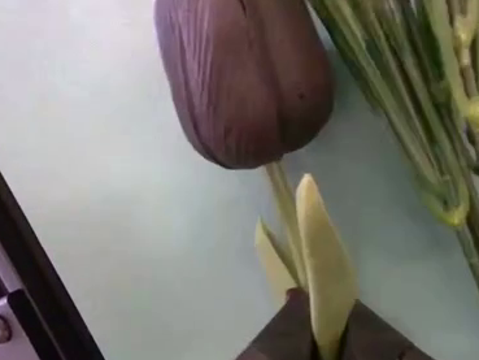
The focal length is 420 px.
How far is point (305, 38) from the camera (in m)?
0.08
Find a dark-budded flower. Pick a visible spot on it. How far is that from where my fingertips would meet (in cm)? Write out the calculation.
Where the fingertips would meet: pixel (319, 309), depth: about 11.0 cm
Dark-budded flower: pixel (244, 78), depth: about 7.9 cm
Forward = object depth - fingertip depth = 7.9 - 11.0 = -3.1 cm
Right of the fingertips: about -1.7 cm
Down from the fingertips: about -4.9 cm
Straight-line distance = sqrt(forward^2 + right^2 + down^2) = sqrt((-3.1)^2 + (-1.7)^2 + (-4.9)^2) = 6.0 cm
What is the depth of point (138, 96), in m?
0.12
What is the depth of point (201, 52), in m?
0.08
